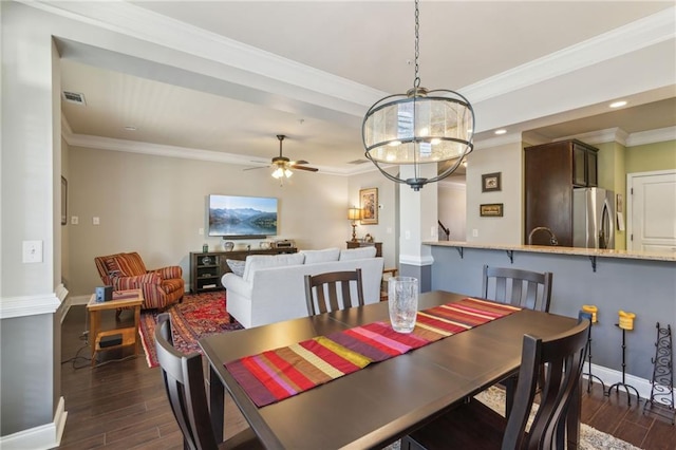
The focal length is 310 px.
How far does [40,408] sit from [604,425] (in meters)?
3.50

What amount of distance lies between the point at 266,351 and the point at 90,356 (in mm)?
2841

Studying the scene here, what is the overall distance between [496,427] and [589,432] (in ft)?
3.98

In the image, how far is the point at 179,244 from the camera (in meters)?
5.87

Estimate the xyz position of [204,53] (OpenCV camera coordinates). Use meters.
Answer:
(-1.00, -1.29, 2.33)

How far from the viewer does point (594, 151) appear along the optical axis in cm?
437

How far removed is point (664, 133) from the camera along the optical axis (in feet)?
14.1

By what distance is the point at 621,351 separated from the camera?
247 centimetres

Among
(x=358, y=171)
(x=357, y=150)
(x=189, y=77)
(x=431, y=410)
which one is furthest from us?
(x=358, y=171)

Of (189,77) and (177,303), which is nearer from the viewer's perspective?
(189,77)

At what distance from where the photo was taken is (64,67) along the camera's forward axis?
287 cm

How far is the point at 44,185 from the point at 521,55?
356 cm

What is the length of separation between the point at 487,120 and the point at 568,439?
2.68m

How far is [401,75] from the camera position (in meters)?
2.91

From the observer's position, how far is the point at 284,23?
219 cm

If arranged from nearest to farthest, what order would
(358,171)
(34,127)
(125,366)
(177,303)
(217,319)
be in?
(34,127) → (125,366) → (217,319) → (177,303) → (358,171)

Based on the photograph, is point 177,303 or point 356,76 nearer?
point 356,76

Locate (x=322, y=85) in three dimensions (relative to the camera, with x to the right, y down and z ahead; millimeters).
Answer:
(-143, -1305, 2896)

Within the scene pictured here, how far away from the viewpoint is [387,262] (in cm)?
709

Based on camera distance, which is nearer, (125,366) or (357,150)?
(125,366)

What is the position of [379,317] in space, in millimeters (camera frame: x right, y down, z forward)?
(246, 545, 1834)

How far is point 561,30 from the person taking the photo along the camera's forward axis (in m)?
2.28

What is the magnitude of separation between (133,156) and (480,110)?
555 cm
